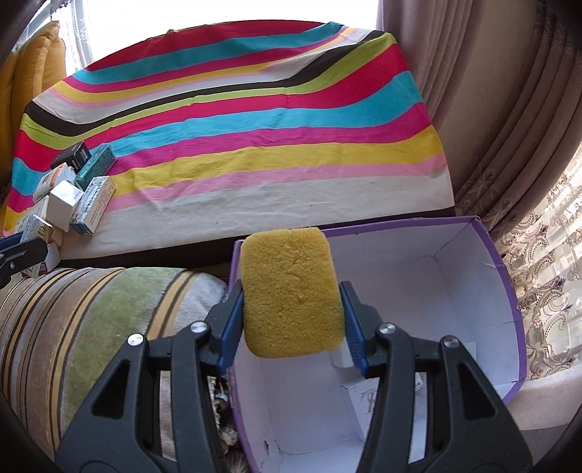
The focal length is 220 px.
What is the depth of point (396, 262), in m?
0.302
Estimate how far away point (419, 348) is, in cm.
6.7
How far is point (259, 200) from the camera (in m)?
0.219
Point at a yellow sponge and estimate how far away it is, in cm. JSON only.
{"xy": [291, 291], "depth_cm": 10.3}
